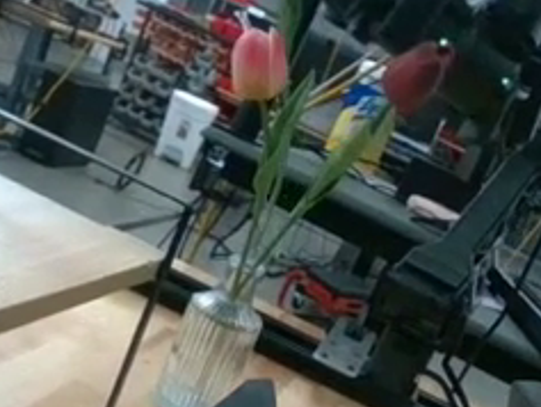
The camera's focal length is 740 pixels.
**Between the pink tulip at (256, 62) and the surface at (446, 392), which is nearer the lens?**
The pink tulip at (256, 62).

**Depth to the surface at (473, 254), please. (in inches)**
Approx. 28.4 in.

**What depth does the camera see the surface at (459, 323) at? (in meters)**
Approx. 0.738 m.

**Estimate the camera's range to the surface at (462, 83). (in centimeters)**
Approx. 56.5 cm.

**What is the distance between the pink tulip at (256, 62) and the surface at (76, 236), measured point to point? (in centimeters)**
Approx. 24.7 cm.

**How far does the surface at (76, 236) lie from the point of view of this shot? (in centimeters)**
Approx. 39.1 cm.

